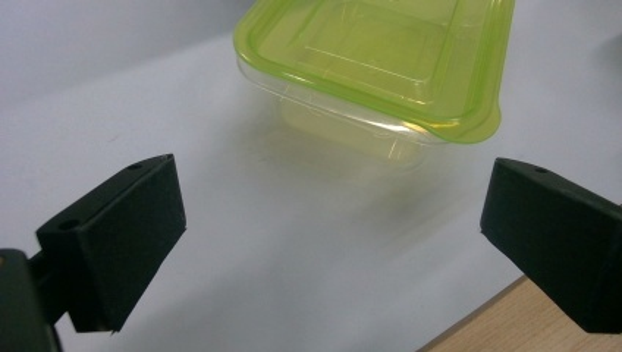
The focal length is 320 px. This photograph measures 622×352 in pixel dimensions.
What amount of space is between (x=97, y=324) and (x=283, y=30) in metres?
0.196

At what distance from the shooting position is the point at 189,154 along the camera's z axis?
16.3cm

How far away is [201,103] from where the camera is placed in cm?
17.9

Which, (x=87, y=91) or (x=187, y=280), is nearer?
(x=187, y=280)

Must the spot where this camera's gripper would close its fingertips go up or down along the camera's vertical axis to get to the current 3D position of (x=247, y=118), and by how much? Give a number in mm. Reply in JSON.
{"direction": "up", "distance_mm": 34}

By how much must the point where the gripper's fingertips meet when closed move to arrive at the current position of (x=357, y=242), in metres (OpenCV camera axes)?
(0.011, 0.028, 0.033)

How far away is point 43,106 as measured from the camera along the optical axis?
0.572ft

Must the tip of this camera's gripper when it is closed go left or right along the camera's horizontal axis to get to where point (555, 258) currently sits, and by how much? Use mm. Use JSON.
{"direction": "right", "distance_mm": 45}

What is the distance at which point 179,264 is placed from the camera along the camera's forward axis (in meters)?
0.136

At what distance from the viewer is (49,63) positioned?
18.9 cm

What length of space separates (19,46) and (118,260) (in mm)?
214

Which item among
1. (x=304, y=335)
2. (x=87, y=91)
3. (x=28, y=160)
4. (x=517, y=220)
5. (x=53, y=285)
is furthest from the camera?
(x=87, y=91)

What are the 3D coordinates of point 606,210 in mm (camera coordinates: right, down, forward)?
(58, 7, 62)

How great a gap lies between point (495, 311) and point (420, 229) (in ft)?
0.148

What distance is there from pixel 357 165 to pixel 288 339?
0.087 m

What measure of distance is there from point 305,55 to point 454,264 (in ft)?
0.479

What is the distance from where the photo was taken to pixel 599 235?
6.2 centimetres

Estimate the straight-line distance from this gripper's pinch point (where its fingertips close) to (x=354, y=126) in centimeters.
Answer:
7.2

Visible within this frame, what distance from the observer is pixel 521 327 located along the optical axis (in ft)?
0.442

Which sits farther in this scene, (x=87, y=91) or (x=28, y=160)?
(x=87, y=91)

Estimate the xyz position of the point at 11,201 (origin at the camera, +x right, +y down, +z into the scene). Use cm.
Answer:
(-14.0, 1.2, 14.8)

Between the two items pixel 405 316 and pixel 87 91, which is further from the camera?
pixel 87 91

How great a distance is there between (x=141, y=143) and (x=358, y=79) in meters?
0.127

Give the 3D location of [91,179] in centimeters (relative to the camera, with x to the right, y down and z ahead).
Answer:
(-10.7, 0.2, 15.4)

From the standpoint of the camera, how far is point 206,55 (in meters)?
0.197

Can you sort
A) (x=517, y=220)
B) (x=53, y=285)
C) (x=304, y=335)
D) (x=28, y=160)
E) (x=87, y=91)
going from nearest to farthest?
(x=53, y=285) < (x=517, y=220) < (x=304, y=335) < (x=28, y=160) < (x=87, y=91)

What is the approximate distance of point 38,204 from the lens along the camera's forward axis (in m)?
0.147
